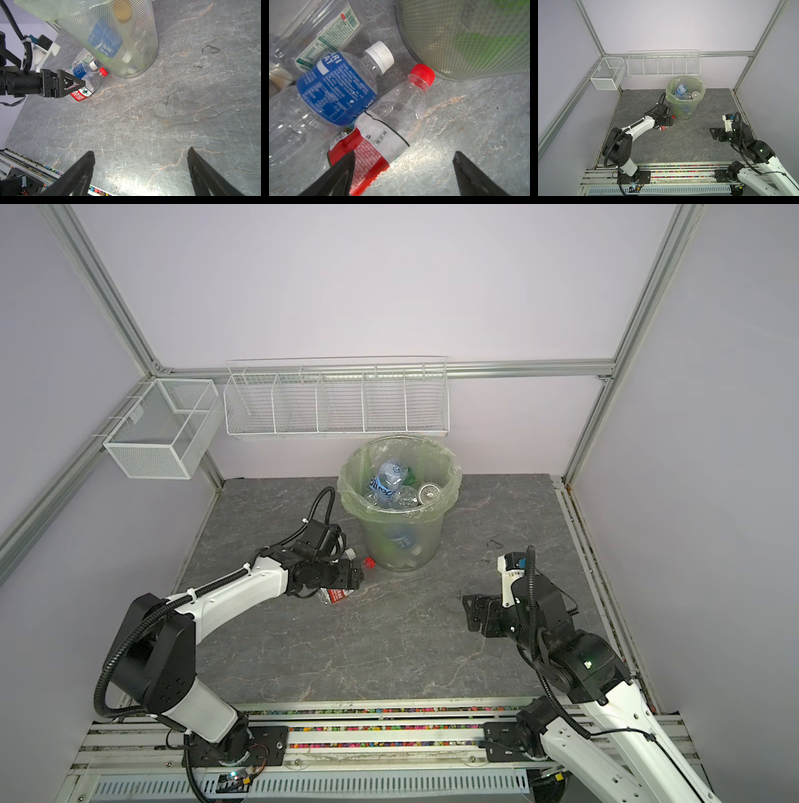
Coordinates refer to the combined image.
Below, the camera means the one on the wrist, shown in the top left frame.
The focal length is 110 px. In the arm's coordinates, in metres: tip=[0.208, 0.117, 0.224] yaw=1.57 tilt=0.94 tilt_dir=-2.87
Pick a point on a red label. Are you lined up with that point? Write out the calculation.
Red label: pixel (84, 91)
Spot straight below the gripper: (168, 150)
Gap right in the picture ≈ -0.287 m
Gap up in the picture ≈ 0.186 m
Picture right, in the arm's axes = (cos(yaw), sin(yaw)) = (cos(1.57), sin(1.57)) = (0.001, 1.000)
Picture up, in the arm's axes = (-sin(yaw), cos(yaw)) = (-1.000, 0.001)
Move = gap right · picture right + gap up · picture up = -0.287 · (0.001, 1.000) + 0.186 · (-1.000, 0.001) = (-0.186, -0.287) m
Target = tip + move = (0.208, 0.117) + (-0.186, -0.287) = (0.022, -0.170) m
Length of the move = √((-0.186)² + (-0.287)²) = 0.342 m
Lined up (within 0.02 m)? 0.342 ≥ 0.02, so no
